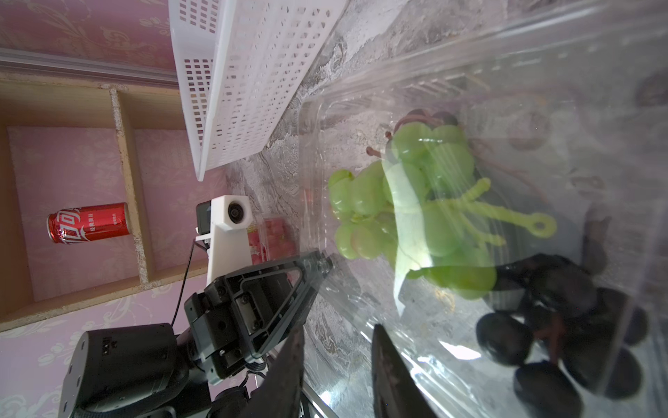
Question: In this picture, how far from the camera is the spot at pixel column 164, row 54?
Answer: 62.0 centimeters

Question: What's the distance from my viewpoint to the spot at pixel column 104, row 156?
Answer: 60.5 centimeters

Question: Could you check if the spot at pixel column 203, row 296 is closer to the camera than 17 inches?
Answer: yes

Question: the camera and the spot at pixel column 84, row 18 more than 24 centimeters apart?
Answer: yes

